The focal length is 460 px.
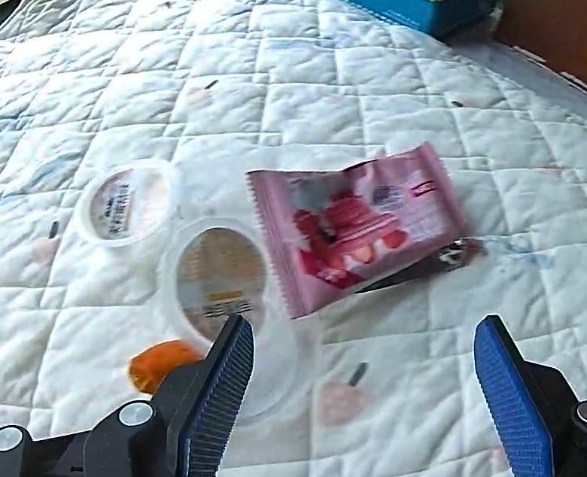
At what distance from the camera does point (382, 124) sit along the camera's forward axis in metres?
0.35

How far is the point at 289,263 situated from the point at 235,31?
309mm

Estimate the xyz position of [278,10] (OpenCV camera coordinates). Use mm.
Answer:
(-23, -245, 459)

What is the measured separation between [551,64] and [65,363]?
51.4 cm

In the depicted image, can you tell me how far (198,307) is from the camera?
0.21 metres

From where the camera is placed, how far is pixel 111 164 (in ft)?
1.05

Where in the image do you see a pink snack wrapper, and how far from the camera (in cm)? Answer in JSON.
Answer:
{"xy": [353, 226], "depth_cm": 25.4}

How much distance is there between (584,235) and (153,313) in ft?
0.95

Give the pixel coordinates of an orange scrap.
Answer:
(161, 361)

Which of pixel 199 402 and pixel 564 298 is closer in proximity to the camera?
pixel 199 402

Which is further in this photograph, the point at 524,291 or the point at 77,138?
the point at 77,138

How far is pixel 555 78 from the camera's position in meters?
0.42

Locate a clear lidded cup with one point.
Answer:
[218, 275]

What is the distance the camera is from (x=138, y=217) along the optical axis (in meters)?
0.27

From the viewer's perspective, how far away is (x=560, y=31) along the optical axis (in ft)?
1.27

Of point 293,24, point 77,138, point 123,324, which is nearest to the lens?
point 123,324

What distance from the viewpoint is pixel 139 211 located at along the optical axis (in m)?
0.27

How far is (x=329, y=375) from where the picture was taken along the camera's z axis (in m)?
0.23

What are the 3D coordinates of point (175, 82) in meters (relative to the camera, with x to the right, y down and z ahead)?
(-0.106, -0.134, 0.383)

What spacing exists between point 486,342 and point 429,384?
0.14m
